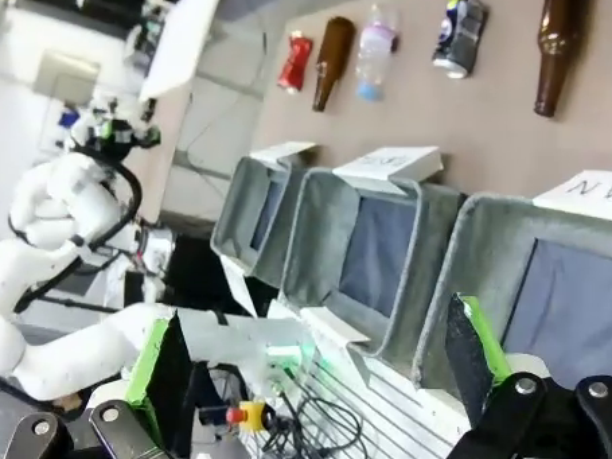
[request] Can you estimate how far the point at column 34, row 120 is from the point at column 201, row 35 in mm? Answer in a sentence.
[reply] Measured point to point, the point at column 201, row 35 and the point at column 34, row 120 are 3951 millimeters apart.
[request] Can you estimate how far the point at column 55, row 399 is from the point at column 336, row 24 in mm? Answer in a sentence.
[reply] Measured point to point, the point at column 336, row 24 and the point at column 55, row 399 are 922 millimeters apart.
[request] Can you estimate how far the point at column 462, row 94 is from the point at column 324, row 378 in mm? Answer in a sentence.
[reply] Measured point to point, the point at column 324, row 378 and the point at column 462, row 94 are 629 millimeters apart.
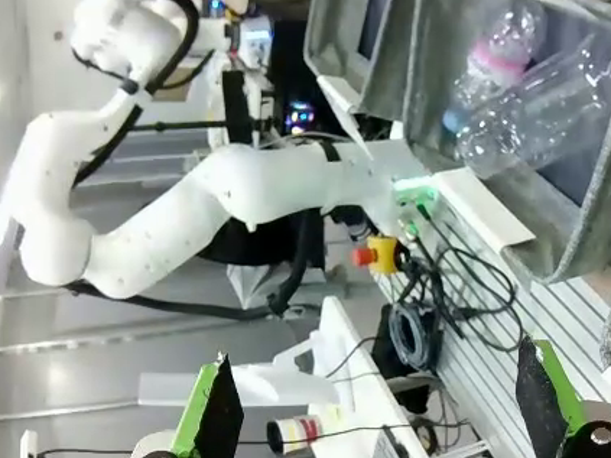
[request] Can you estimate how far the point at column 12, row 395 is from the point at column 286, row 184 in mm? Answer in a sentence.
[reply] Measured point to point, the point at column 286, row 184 and the point at column 12, row 395 are 2888 millimeters apart.
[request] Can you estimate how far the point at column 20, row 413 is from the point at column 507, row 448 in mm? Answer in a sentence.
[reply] Measured point to point, the point at column 507, row 448 and the point at column 20, row 413 are 2948 millimeters apart.
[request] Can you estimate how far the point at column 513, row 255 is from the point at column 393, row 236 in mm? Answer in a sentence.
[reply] Measured point to point, the point at column 393, row 236 and the point at column 513, row 255 are 580 millimeters apart.
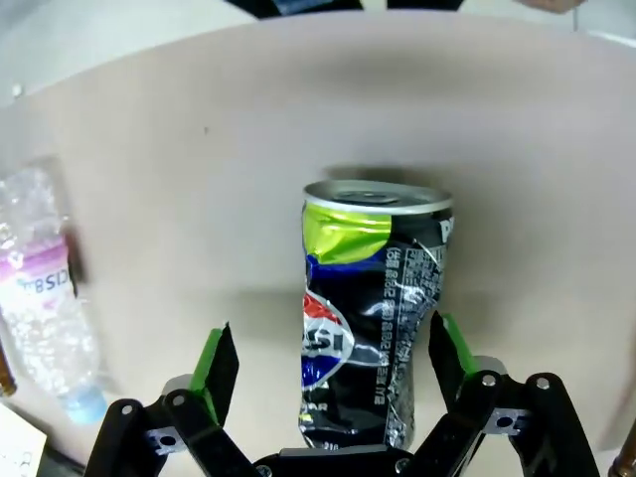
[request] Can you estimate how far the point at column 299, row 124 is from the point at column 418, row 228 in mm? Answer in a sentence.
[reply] Measured point to point, the point at column 418, row 228 and the point at column 299, row 124 are 71 millimeters apart.
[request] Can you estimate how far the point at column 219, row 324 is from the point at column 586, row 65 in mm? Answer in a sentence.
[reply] Measured point to point, the point at column 586, row 65 and the point at column 219, row 324 are 218 millimeters apart.
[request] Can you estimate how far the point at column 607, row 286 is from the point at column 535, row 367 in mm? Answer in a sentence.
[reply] Measured point to point, the point at column 535, row 367 and the point at column 607, row 286 are 55 millimeters apart.
